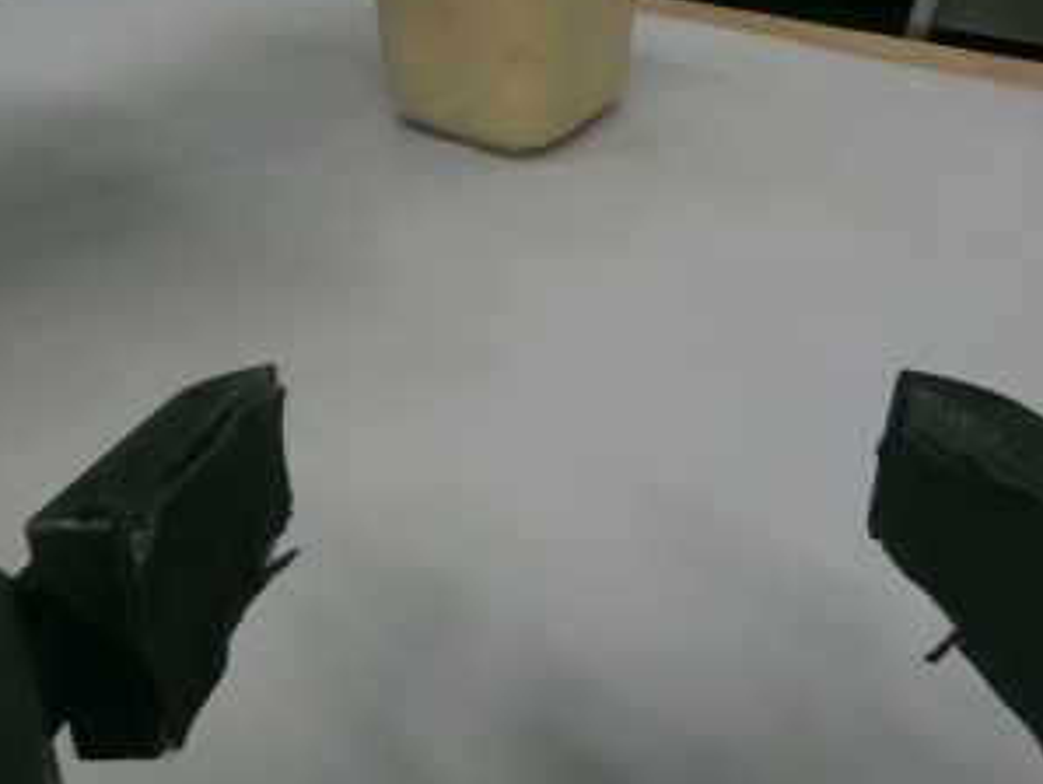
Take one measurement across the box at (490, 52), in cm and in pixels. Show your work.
Physical span ≈ 9.7 cm
Edges: (383, 52), (628, 52)
Span in the image = 628 − 383 = 245 px
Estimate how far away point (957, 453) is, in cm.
8.0
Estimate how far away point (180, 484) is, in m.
0.07
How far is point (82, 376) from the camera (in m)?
0.21
